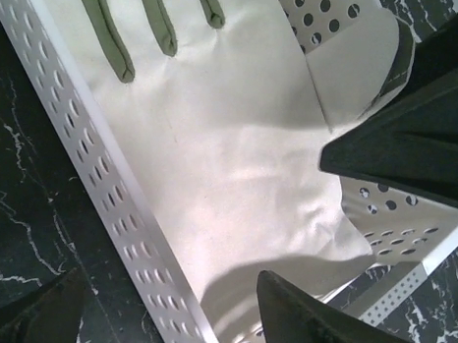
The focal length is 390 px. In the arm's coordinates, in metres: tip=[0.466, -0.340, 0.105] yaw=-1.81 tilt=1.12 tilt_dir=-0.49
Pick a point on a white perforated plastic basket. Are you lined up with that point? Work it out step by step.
White perforated plastic basket: pixel (412, 232)
Where the gripper would land, going straight down: (105, 287)
Error right in the picture: about 0.197 m
Error up in the picture: about 0.039 m
Picture right, in the arm's axes = (cos(yaw), sin(yaw)) = (cos(-1.81), sin(-1.81)) = (-0.237, -0.972)
Picture up, in the arm's axes = (-sin(yaw), cos(yaw)) = (0.972, -0.237)
Move = error right * picture right + error up * picture up = 0.197 * (-0.237, -0.972) + 0.039 * (0.972, -0.237) = (-0.009, -0.201) m
Target = tip + move = (0.466, -0.340) + (-0.009, -0.201) = (0.457, -0.541) m
Length of the move = sqrt((-0.009)^2 + (-0.201)^2) = 0.201 m
Lined up (within 0.02 m)? 0.201 >= 0.02, so no
